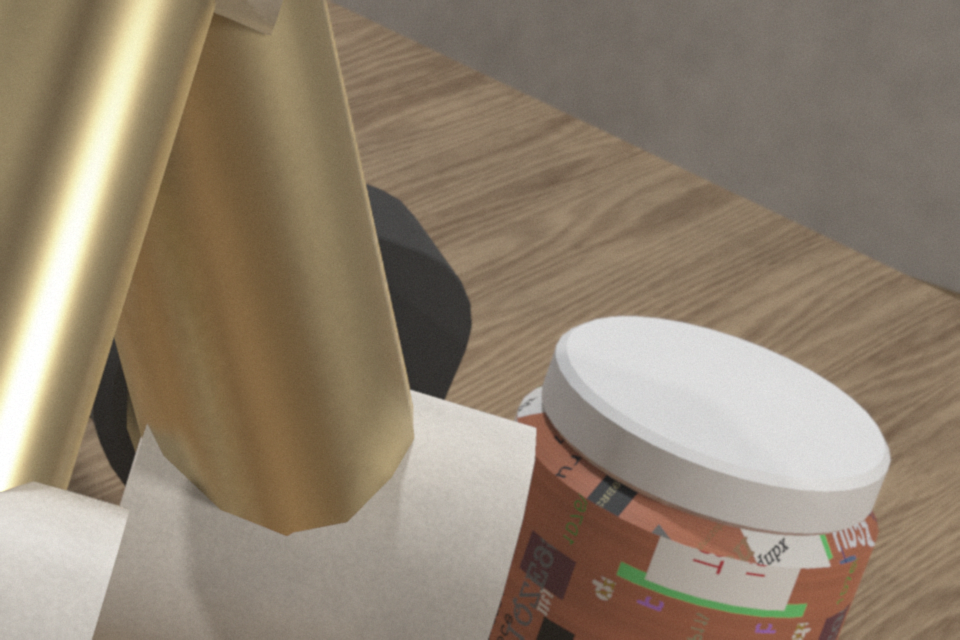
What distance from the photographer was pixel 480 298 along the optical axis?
3.904 feet

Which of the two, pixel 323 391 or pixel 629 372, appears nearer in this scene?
pixel 323 391

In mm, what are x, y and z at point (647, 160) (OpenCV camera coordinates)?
(62, -59, 1368)

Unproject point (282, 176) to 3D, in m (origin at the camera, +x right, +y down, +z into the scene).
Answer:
(-0.027, -0.020, 0.513)

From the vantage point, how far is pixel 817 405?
87.6 cm

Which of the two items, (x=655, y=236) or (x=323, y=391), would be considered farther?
(x=655, y=236)

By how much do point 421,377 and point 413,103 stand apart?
2.139 feet

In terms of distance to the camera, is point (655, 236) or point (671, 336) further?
point (655, 236)

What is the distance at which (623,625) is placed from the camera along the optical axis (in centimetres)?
83.9

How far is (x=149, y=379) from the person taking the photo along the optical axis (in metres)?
0.537

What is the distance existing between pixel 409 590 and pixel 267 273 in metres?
0.058

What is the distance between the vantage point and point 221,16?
49.5 centimetres

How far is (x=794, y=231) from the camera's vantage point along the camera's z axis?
1346 millimetres

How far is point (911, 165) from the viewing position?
403.2 centimetres

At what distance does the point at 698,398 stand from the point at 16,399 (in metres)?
0.417

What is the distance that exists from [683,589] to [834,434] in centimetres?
5.8

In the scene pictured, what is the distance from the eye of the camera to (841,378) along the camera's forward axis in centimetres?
122.5

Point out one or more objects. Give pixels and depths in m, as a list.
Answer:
- jar [689, 492]: 0.830 m
